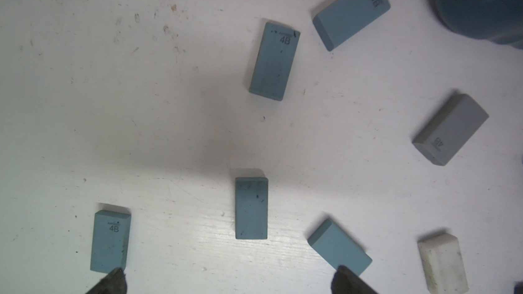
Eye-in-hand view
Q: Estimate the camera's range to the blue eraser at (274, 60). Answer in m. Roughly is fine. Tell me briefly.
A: The blue eraser at (274, 60) sits 0.14 m from the camera.
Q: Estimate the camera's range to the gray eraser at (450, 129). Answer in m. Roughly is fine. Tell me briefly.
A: The gray eraser at (450, 129) sits 0.15 m from the camera.
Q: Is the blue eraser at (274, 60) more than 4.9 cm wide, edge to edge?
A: No.
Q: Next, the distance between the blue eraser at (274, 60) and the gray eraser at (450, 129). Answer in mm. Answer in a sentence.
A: In the real scene, the blue eraser at (274, 60) and the gray eraser at (450, 129) are separated by 134 mm, point to point.
